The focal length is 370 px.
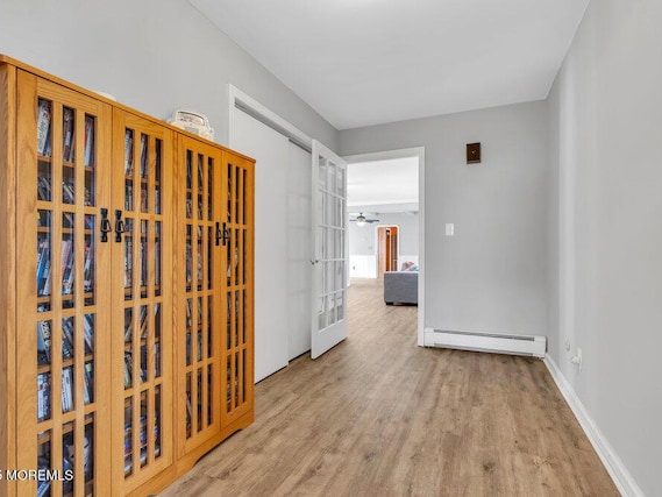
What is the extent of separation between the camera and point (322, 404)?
95.9 inches

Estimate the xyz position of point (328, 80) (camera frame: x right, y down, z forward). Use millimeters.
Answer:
(-20, -1408, 3125)

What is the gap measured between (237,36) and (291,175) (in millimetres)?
1223

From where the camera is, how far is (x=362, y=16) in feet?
7.44

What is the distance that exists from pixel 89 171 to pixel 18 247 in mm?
342

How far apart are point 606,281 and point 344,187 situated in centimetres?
281

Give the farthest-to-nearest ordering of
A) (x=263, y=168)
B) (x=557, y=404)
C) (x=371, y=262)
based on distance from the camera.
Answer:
(x=371, y=262), (x=263, y=168), (x=557, y=404)

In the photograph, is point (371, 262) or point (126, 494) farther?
point (371, 262)

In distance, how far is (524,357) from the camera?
11.5ft

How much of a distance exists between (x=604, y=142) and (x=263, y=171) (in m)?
2.18

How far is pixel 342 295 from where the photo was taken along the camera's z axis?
409cm

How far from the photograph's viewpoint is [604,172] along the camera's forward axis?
1.85 meters

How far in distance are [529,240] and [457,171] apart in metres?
0.96

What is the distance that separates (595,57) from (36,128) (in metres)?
2.57

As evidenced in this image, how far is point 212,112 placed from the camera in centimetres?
230

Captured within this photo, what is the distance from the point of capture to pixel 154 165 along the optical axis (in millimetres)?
1505

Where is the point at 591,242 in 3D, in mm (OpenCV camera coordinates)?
(1439, -32, 2055)

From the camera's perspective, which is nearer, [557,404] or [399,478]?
[399,478]

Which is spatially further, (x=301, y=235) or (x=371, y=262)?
(x=371, y=262)

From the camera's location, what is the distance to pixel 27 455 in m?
1.07

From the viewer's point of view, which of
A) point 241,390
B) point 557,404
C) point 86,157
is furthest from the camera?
point 557,404

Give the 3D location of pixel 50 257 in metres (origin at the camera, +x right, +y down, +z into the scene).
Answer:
(-0.86, 0.03, 1.14)

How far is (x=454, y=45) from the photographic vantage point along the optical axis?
8.51 feet
